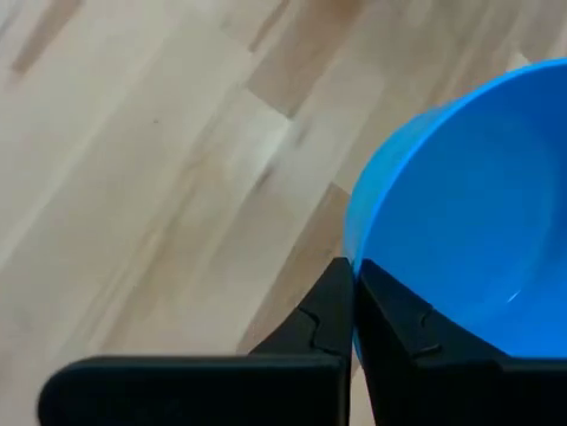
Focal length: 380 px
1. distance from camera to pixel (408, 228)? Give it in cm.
13.6 cm
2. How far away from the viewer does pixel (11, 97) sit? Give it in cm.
21.9 cm
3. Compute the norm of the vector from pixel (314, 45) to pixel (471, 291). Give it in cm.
19.7 cm
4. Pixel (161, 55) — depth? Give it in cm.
23.9 cm
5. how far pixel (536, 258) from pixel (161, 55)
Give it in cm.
23.1 cm
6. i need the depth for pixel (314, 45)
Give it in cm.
26.6 cm
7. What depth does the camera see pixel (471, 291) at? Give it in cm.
15.0 cm
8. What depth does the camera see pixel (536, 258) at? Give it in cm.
14.9 cm
